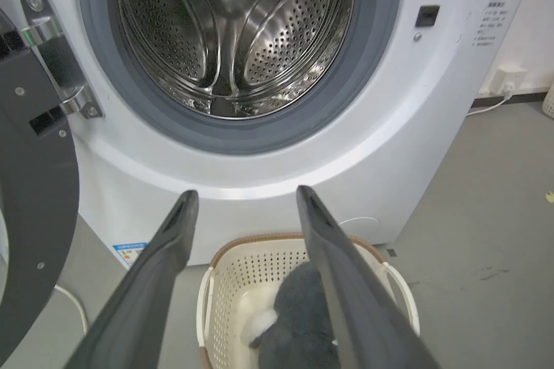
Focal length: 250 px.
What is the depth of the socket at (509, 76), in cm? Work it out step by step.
Actual span ≈ 12.4 cm
Edges: (500, 95), (516, 63)
Span in the image = √((516 − 500)² + (95 − 63)²) = 36 px
Distance from the camera = focal length × actual span / span in the image = 250 × 12.4 / 36 = 86.1 cm
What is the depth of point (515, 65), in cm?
85.0
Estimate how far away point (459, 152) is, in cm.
79.1
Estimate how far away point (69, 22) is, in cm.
25.8
